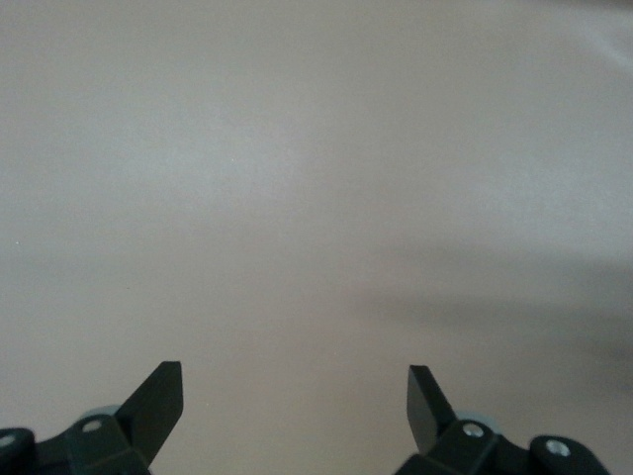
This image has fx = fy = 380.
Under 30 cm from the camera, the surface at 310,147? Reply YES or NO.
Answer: NO
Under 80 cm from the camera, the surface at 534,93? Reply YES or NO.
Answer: YES
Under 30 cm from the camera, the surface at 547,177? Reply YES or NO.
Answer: NO
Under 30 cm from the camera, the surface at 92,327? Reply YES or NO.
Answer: NO
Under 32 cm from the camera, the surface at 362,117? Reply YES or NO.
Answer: NO
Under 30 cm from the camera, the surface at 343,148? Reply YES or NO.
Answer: NO
